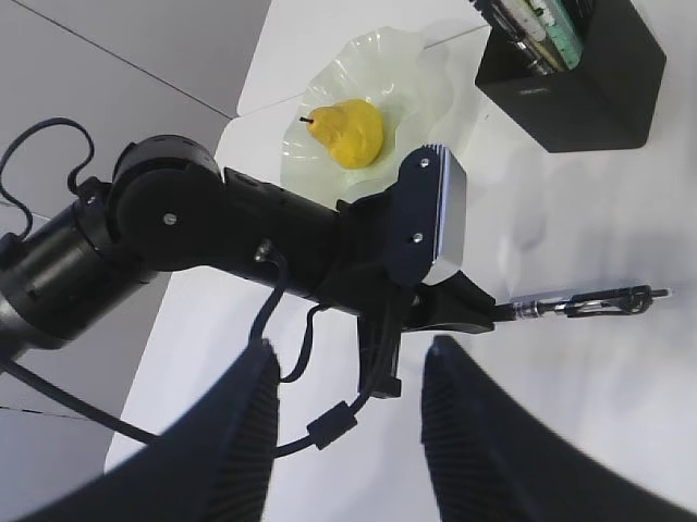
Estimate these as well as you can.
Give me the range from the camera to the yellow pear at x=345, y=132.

Its depth is about 55 cm.

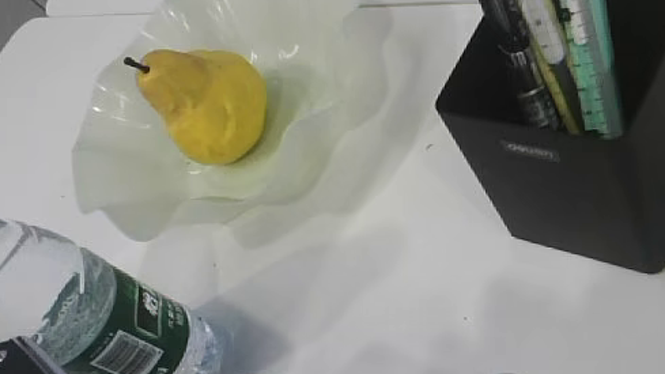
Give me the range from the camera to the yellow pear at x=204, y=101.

Its depth is about 41 cm.

